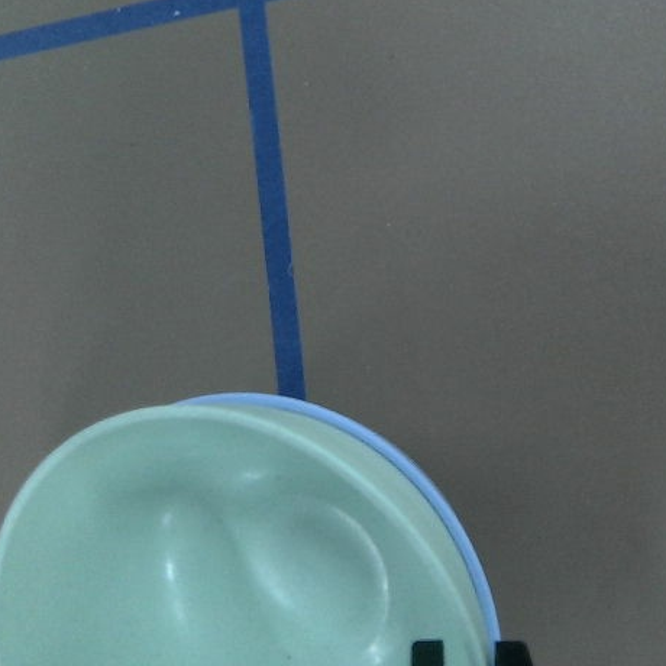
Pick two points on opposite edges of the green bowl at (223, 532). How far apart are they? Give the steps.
Physical span ≈ 12.8 cm
Opposite edges: (0, 531), (461, 531)
Span in pixels = 461 - 0 = 461 px
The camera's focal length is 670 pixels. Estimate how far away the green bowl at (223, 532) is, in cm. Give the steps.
Depth = focal length · physical span / span in pixels = 670 · 12.8 / 461 = 18.6 cm
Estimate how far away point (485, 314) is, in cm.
22.5
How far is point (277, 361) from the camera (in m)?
0.236
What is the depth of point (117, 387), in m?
0.246
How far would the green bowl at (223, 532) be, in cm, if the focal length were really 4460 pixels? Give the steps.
Depth = focal length · physical span / span in pixels = 4460 · 12.8 / 461 = 123.8 cm
